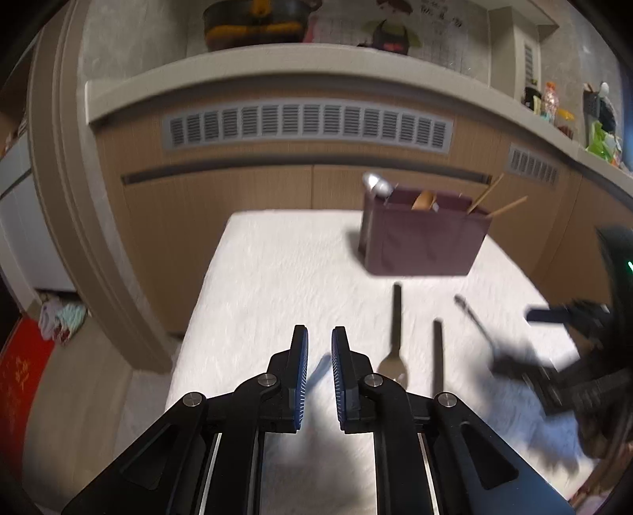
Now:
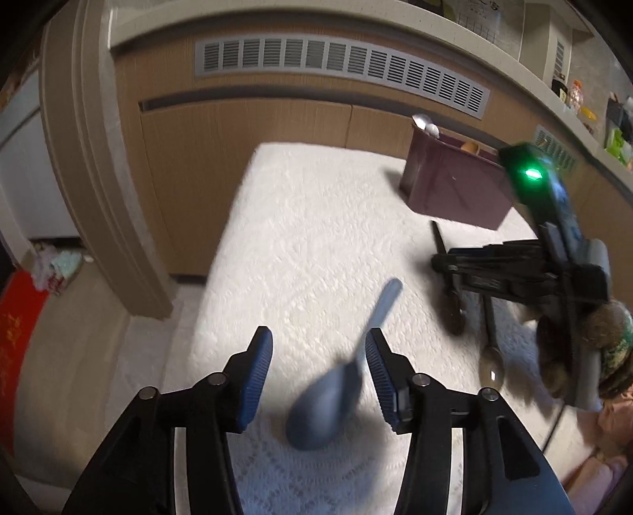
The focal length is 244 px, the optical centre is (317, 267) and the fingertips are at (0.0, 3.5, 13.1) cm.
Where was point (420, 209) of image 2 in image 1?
[378, 270]
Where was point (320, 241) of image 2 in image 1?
[268, 321]
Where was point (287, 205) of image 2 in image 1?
[244, 286]
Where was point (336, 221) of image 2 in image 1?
[286, 298]
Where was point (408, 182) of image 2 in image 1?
[364, 243]
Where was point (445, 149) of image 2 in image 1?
[391, 213]
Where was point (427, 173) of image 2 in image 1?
[377, 238]
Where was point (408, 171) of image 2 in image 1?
[363, 233]
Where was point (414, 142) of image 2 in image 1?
[365, 204]
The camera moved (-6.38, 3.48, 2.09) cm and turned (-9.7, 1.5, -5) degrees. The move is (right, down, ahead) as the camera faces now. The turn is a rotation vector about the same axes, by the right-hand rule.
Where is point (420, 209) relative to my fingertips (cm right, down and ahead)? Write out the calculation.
Match in image 1: (378, 270)
Lens distortion: too large to triangulate
Estimated depth ≈ 28.9 cm
Right of the camera ≈ 13.4 cm
Down from the camera ≈ -7.5 cm
Offset = (right, down, depth) - fingertips = (13.4, -7.5, 28.9) - (0.0, 3.5, 13.1) = (13.4, -11.0, 15.8) cm
Between the fingers? no
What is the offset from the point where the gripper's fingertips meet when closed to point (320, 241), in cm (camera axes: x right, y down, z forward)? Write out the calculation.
Match in image 1: (268, 321)
Lens distortion: small
Corrected for the turn = (268, 321) rotated by (9.7, -1.5, 5) degrees = (260, 274)
Parallax in x = 260 - 320 = -60 px
Pixels from centre = 260 - 317 = -57 px
Depth = (focal length * move right - pixels from centre * move ahead) / parallax = (244 * (-6.38) - (-57) * 2.09) / (-60) = (-1556.72 - (-119.13)) / (-60) = -1437.59 / (-60) = 24.0 cm
Right of the camera = (x - centre x) * depth / focal length = (320 - 317) * 24.0 / 244 = 0.3 cm
Down from the camera = (y - centre y) * depth / focal length = (241 - 267) * 24.0 / 244 = -2.6 cm
Offset = (right, down, depth) - fingertips = (0.3, -2.6, 24.0) - (0.0, 3.5, 13.1) = (0.3, -6.1, 10.9) cm
Between the fingers? no
